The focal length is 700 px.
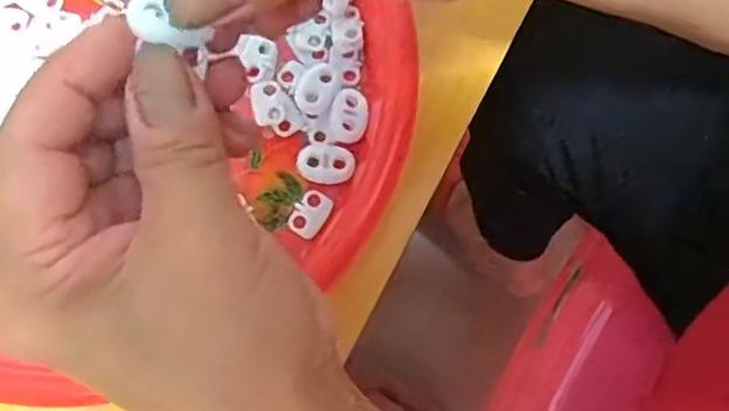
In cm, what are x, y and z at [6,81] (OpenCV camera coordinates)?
(-14.2, -4.9, 28.0)

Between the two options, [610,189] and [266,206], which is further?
[610,189]

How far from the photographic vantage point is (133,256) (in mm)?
162

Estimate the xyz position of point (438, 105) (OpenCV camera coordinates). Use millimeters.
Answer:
(33, -44, 312)

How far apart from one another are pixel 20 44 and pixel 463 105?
18.6cm

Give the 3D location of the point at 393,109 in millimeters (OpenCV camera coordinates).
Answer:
(11, -36, 265)

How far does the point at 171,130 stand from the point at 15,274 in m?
0.049

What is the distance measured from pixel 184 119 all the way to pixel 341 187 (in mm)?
110

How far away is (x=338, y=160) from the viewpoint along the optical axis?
0.278 metres

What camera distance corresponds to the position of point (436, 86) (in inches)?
12.16

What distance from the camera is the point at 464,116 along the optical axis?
12.34 inches

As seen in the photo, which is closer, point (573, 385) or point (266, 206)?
point (266, 206)

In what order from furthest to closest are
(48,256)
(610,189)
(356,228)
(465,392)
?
(465,392), (610,189), (356,228), (48,256)

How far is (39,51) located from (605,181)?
0.281 meters

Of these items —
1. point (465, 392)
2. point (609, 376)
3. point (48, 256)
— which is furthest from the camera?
point (465, 392)

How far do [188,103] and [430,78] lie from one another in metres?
0.152

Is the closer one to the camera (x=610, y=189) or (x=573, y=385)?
(x=610, y=189)

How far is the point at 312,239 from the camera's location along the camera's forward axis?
0.898ft

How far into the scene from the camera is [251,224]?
6.62 inches

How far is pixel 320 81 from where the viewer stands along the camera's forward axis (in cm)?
28.3

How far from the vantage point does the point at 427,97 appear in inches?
12.26

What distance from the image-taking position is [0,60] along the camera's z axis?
282 mm
